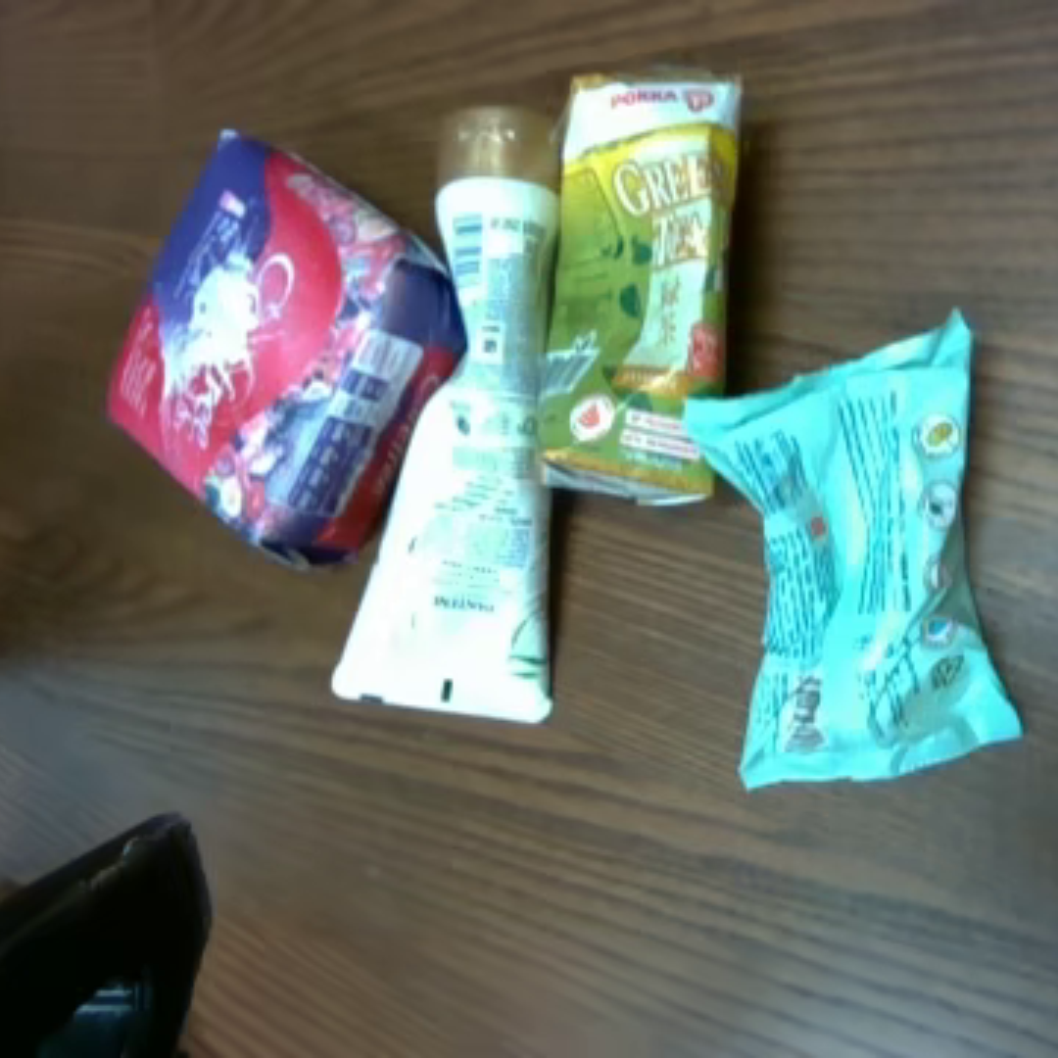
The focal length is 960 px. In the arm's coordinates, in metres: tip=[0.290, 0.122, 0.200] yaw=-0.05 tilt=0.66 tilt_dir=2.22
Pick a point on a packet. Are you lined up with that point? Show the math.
Packet: at (839, 451)
Where the gripper would land, going straight down: (941, 690)
Error right in the picture ≈ -0.025 m
Error up in the picture ≈ 0.067 m
Picture right, in the arm's axes = (cos(yaw), sin(yaw)) = (cos(-0.05), sin(-0.05)) = (0.999, -0.050)
Picture up, in the arm's axes = (-sin(yaw), cos(yaw)) = (0.050, 0.999)
Move = error right · picture right + error up · picture up = -0.025 · (0.999, -0.050) + 0.067 · (0.050, 0.999) = (-0.022, 0.068) m
New position = tip + move = (0.290, 0.122) + (-0.022, 0.068) = (0.268, 0.190) m
Length of the move = √((-0.022)² + 0.068²) = 0.071 m
Lined up (within 0.02 m)? 0.071 ≥ 0.02, so no
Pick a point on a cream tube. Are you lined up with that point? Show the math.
Cream tube: at (448, 645)
Where the gripper would land, going straight down: (941, 690)
Error right in the picture ≈ -0.167 m
Error up in the picture ≈ 0.008 m
Picture right, in the arm's axes = (cos(yaw), sin(yaw)) = (cos(-0.05), sin(-0.05)) = (0.999, -0.050)
Picture up, in the arm's axes = (-sin(yaw), cos(yaw)) = (0.050, 0.999)
Move = error right · picture right + error up · picture up = -0.167 · (0.999, -0.050) + 0.008 · (0.050, 0.999) = (-0.166, 0.016) m
New position = tip + move = (0.290, 0.122) + (-0.166, 0.016) = (0.124, 0.138) m
Length of the move = √((-0.166)² + 0.016²) = 0.167 m
Lined up (within 0.02 m)? 0.167 ≥ 0.02, so no
